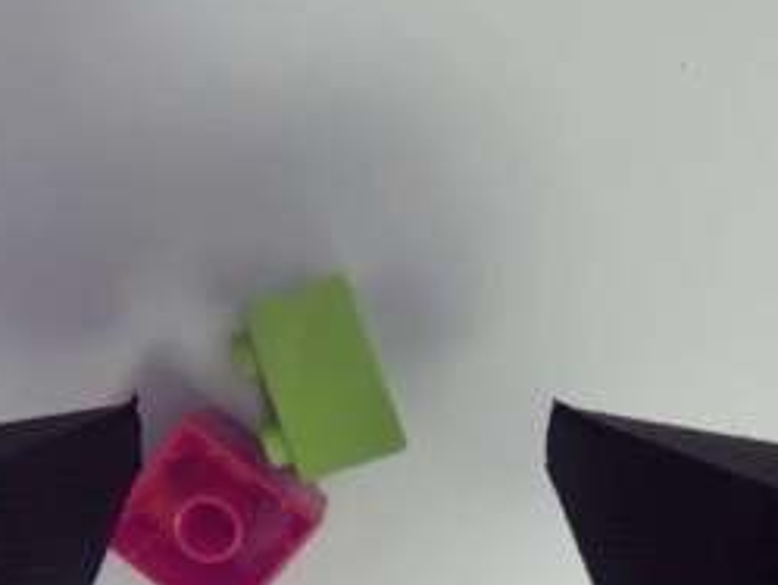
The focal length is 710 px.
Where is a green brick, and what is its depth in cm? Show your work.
Location: (301, 348)
Opposite edges: (281, 291), (344, 468)
Apparent size = sqrt((344 - 281)^2 + (468 - 291)^2) = 188 px
Physical size: about 3.1 cm
Depth = focal length * physical size / apparent size = 710 * 3.1 / 188 = 11.7 cm
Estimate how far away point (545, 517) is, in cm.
14.2
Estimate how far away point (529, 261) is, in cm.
14.9
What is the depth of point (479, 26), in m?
0.155
